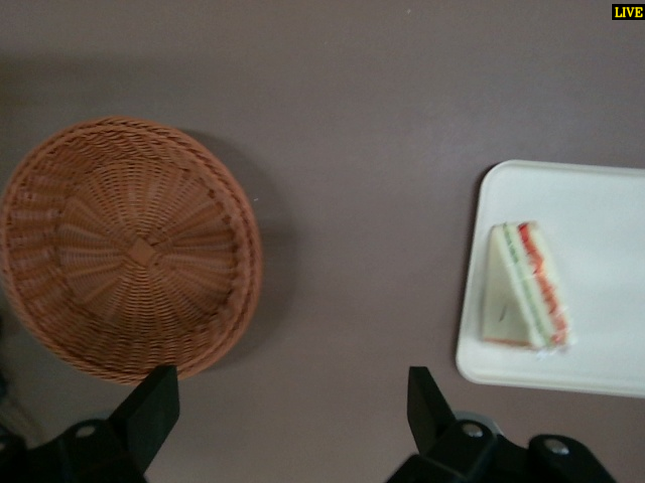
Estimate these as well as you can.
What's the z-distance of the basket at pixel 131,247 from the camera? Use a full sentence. The estimated depth of the basket at pixel 131,247 from the camera is 45.6 cm.
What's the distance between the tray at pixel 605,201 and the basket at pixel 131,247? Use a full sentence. The 3D distance between the tray at pixel 605,201 and the basket at pixel 131,247 comes to 54.7 cm.
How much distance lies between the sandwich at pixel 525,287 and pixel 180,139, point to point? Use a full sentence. Pixel 180,139 lies at a distance from the sandwich at pixel 525,287 of about 39.2 cm.
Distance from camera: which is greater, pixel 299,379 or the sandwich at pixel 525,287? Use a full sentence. Between pixel 299,379 and the sandwich at pixel 525,287, the more distant from the lens is pixel 299,379.
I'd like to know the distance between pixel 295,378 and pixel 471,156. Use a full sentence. Pixel 471,156 lies at a distance from pixel 295,378 of about 33.9 cm.
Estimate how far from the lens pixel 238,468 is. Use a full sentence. The camera sees pixel 238,468 at a depth of 51.4 cm.
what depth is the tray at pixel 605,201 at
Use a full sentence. Relative to the camera, the tray at pixel 605,201 sits at a depth of 44.0 cm.
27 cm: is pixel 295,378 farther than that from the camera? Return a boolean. true
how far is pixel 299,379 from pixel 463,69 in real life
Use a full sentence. Going straight from pixel 463,69 to pixel 299,379 covers 41.0 cm.
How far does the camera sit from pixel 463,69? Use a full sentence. From where the picture was taken, pixel 463,69 is about 42.5 cm away.
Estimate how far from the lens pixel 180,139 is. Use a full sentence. The picture puts pixel 180,139 at a depth of 39.0 cm.
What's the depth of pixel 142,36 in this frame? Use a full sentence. Pixel 142,36 has a depth from the camera of 43.0 cm.
